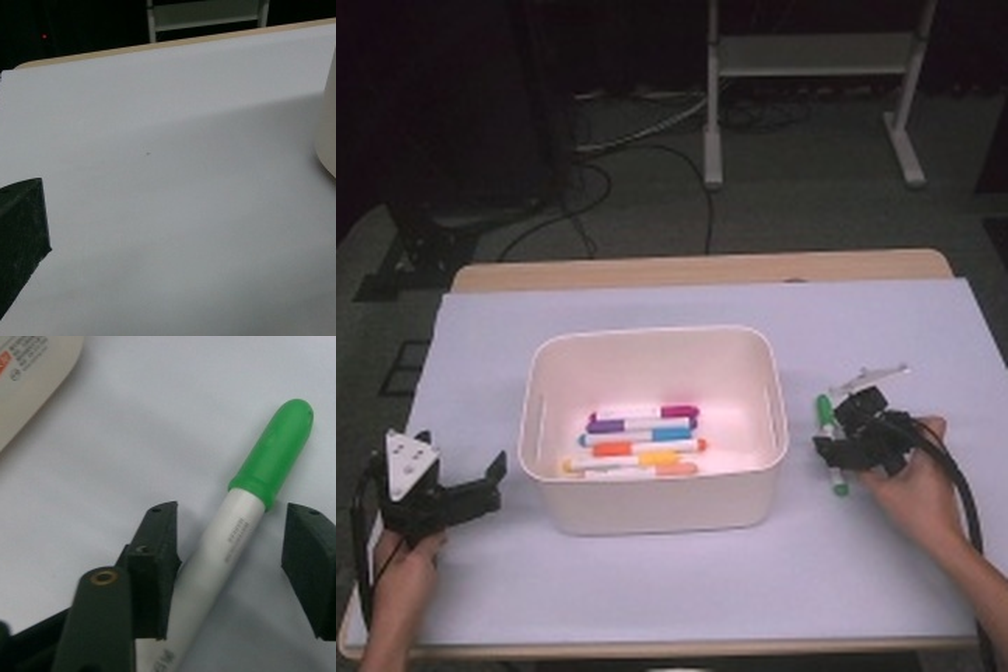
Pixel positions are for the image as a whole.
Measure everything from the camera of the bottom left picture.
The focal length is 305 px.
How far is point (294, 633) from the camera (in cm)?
10.4
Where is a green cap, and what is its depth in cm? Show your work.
Position in the image: (269, 455)
Opposite edges: (258, 440), (294, 461)
Size in pixels = sqrt((294 - 258)^2 + (461 - 440)^2) = 42 px
Physical size ≈ 1.6 cm
Depth = focal length * physical size / size in pixels = 305 * 1.6 / 42 = 11.6 cm
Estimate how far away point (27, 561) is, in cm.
10.7
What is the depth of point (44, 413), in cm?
12.6
